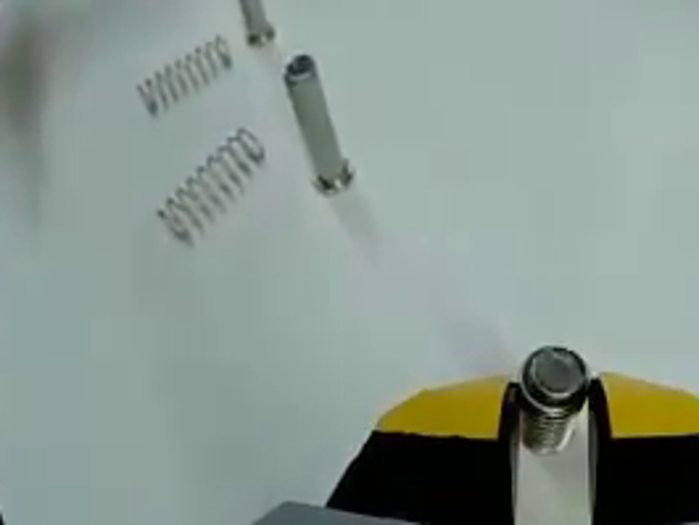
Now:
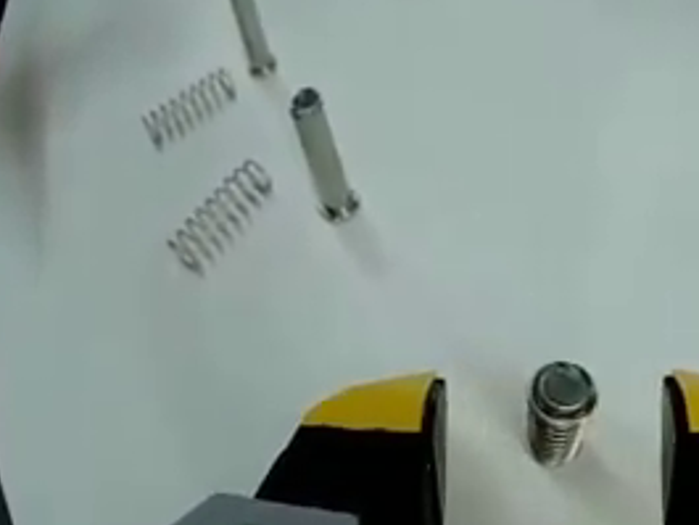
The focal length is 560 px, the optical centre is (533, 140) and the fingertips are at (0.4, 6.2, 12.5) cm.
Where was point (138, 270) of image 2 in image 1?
[129, 240]
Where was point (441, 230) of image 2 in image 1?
[437, 205]
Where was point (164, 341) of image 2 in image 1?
[153, 314]
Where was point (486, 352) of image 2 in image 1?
[479, 332]
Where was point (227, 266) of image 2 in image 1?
[217, 237]
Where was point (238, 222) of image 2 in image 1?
[230, 192]
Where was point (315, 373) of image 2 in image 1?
[310, 351]
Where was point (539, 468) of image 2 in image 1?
[532, 457]
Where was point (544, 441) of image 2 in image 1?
[535, 429]
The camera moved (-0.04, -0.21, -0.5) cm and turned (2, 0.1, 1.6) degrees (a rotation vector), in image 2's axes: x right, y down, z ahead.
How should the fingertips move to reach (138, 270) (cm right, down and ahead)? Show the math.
Same point in image 1: (129, 240)
Lens distortion: too large to triangulate
Depth ≈ 18.4 cm
Right of the camera ≈ -16.3 cm
Down from the camera ≈ 5.4 cm
Offset = (right, down, depth) − fingertips = (-16.3, 5.4, 18.4) − (0.4, 6.2, 12.5) = (-16.7, -0.8, 5.9) cm
Between the fingers? no
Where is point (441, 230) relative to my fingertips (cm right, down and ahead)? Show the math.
Same point in image 1: (437, 205)
Lens distortion: small
Without the rotation = (437, 205) rotated by (-2, -0.1, -1.6) degrees = (438, 228)
Shift in x = 438 − 441 = -3 px, too small to triangulate
Depth ≈ 21.0 cm
Right of the camera = (x − centre x) × depth / focal length = (441 − 533) × 21.0 / 560 = -3.5 cm
Down from the camera = (y − centre y) × depth / focal length = (230 − 140) × 21.0 / 560 = 3.4 cm
Offset = (right, down, depth) − fingertips = (-3.5, 3.4, 21.0) − (0.4, 6.2, 12.5) = (-3.9, -2.8, 8.5) cm
Between the fingers? no
